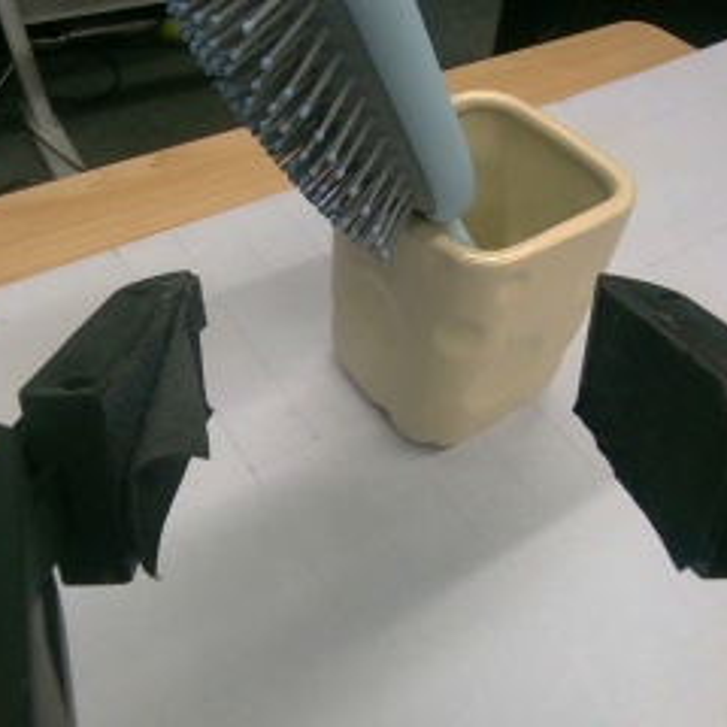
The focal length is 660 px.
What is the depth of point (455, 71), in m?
0.52
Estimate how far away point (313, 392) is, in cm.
29.0
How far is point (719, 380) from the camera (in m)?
0.08
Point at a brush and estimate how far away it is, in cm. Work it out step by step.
Location: (322, 68)
Opposite edges: (261, 143), (441, 79)
Size in the image = √((441 − 261)² + (143 − 79)²) = 191 px
Physical size ≈ 4.5 cm
Depth = focal length × physical size ÷ size in the image = 660 × 4.5 ÷ 191 = 15.5 cm
